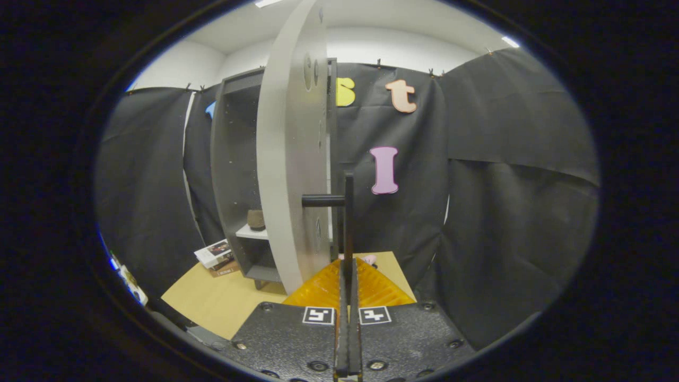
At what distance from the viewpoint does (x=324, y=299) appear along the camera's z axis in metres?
0.075

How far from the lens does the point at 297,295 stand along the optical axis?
7.8 centimetres

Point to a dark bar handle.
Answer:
(347, 212)

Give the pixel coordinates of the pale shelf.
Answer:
(252,232)

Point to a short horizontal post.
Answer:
(323,200)

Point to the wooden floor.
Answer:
(223,300)

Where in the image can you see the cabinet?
[233,175]
